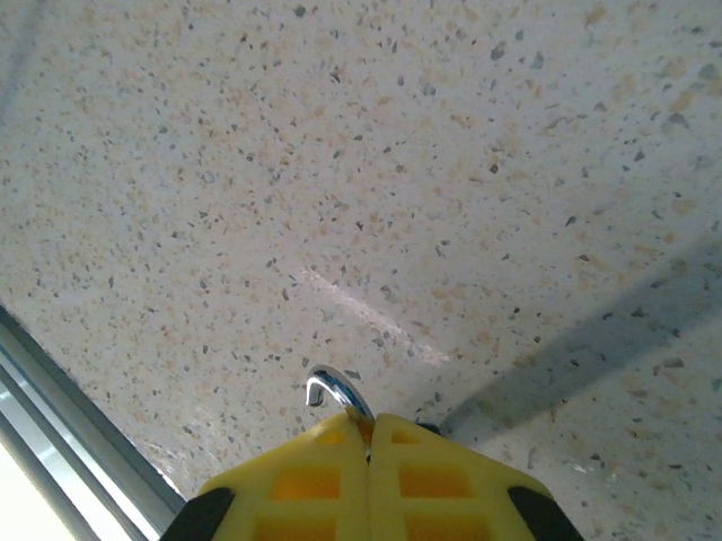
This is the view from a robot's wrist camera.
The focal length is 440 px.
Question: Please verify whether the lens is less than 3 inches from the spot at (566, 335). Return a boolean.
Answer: False

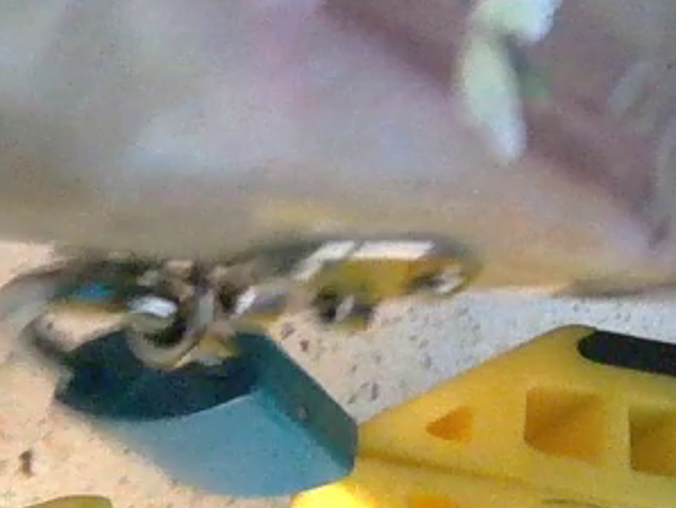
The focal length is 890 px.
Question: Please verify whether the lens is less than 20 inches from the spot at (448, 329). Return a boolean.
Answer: True

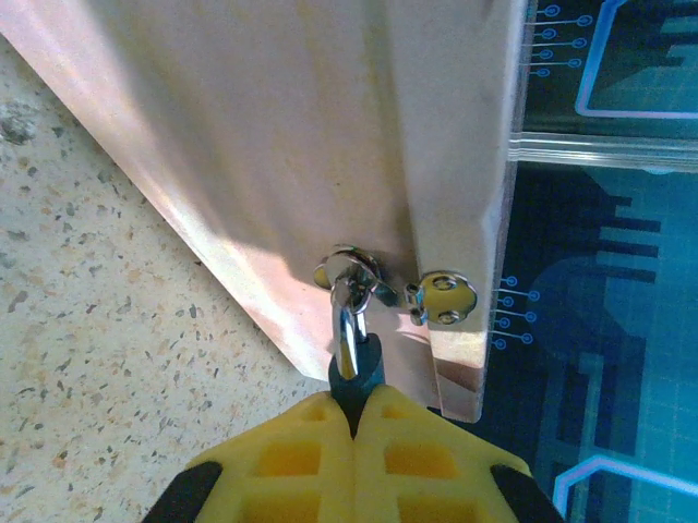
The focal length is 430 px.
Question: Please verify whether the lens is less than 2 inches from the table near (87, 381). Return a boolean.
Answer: False

